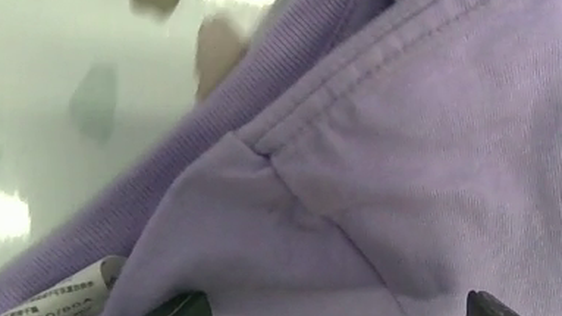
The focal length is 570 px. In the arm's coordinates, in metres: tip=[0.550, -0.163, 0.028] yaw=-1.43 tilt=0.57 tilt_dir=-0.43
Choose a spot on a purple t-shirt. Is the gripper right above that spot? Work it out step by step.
Purple t-shirt: at (396, 156)
Spot straight below the gripper: (326, 287)
Offset right in the picture: about 0.018 m
Offset up in the picture: about 0.037 m
Picture right, in the arm's axes = (cos(yaw), sin(yaw)) = (cos(-1.43), sin(-1.43)) = (0.140, -0.990)
Picture up, in the arm's axes = (-sin(yaw), cos(yaw)) = (0.990, 0.140)
Move = offset right * picture right + offset up * picture up = 0.018 * (0.140, -0.990) + 0.037 * (0.990, 0.140) = (0.039, -0.013) m
Goal = tip + move = (0.550, -0.163) + (0.039, -0.013) = (0.589, -0.176) m
Length of the move = sqrt(0.039^2 + (-0.013)^2) = 0.041 m
Lined up (within 0.02 m)? 0.041 >= 0.02, so no
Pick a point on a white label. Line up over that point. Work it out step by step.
White label: at (74, 300)
Spot straight below the gripper: (326, 287)
Offset right in the picture: about -0.061 m
Offset up in the picture: about 0.006 m (as if seen from straight overhead; perspective puts the point's pixel below the landing spot)
Picture right, in the arm's axes = (cos(yaw), sin(yaw)) = (cos(-1.43), sin(-1.43)) = (0.140, -0.990)
Picture up, in the arm's axes = (-sin(yaw), cos(yaw)) = (0.990, 0.140)
Move = offset right * picture right + offset up * picture up = -0.061 * (0.140, -0.990) + 0.006 * (0.990, 0.140) = (-0.003, 0.061) m
Goal = tip + move = (0.550, -0.163) + (-0.003, 0.061) = (0.547, -0.102) m
Length of the move = sqrt((-0.003)^2 + 0.061^2) = 0.061 m
Lined up already (within 0.02 m)? 0.061 >= 0.02, so no
